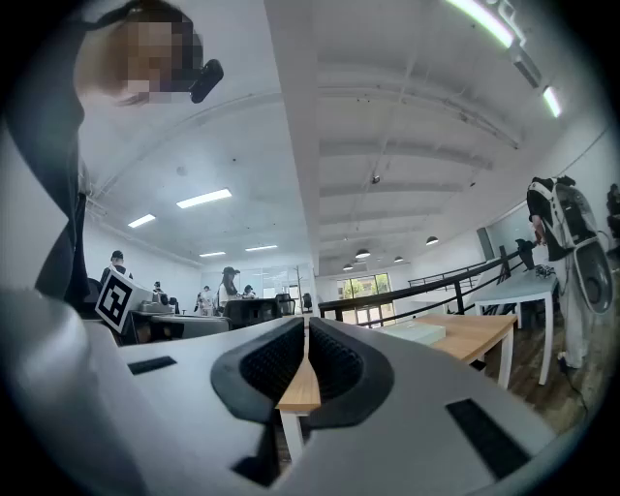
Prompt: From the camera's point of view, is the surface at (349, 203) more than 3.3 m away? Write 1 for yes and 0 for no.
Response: 1

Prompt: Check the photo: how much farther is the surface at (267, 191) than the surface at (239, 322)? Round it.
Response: 3.0 m

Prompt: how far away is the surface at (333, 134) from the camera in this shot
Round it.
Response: 2.3 m

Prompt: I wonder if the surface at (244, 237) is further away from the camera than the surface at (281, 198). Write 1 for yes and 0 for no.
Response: 1

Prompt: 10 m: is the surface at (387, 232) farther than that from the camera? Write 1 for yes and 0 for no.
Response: 0

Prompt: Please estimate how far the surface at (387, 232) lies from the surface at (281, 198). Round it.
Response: 5.3 m

